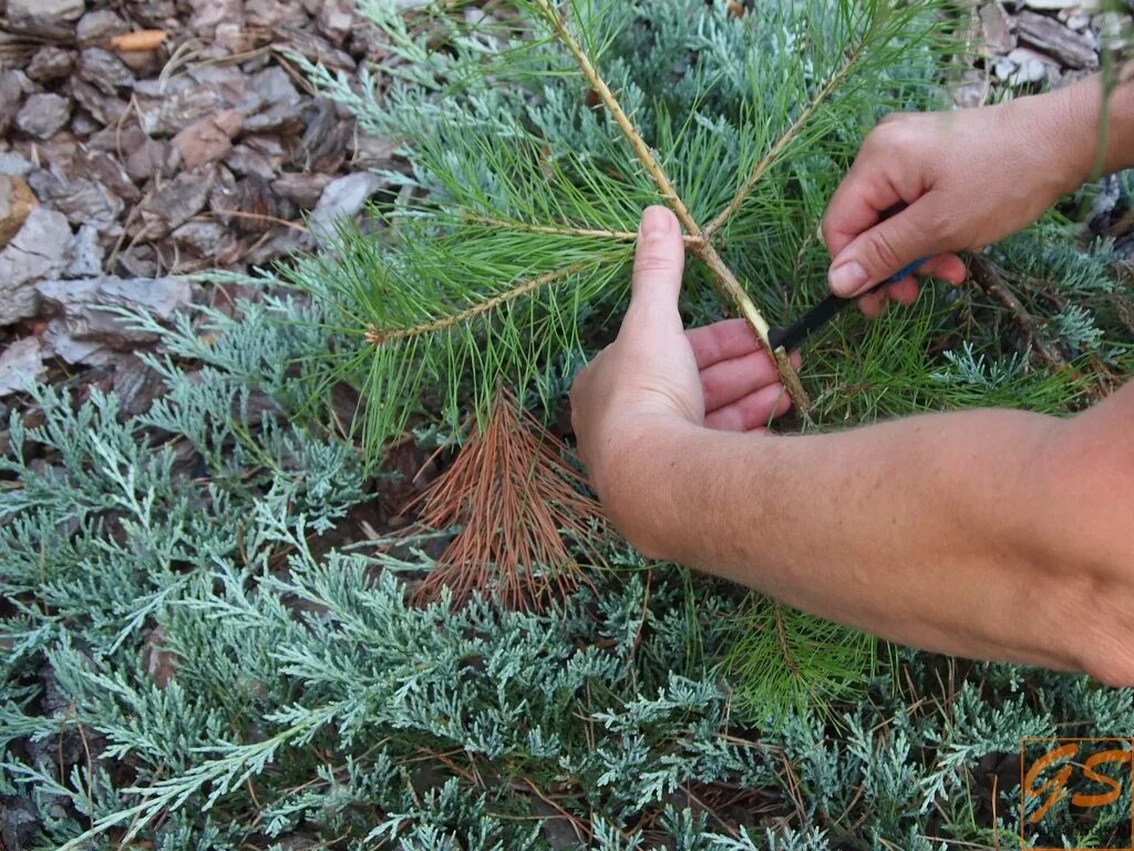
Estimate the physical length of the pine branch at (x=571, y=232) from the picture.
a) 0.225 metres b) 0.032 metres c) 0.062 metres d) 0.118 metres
d

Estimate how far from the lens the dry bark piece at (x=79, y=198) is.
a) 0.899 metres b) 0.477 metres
a

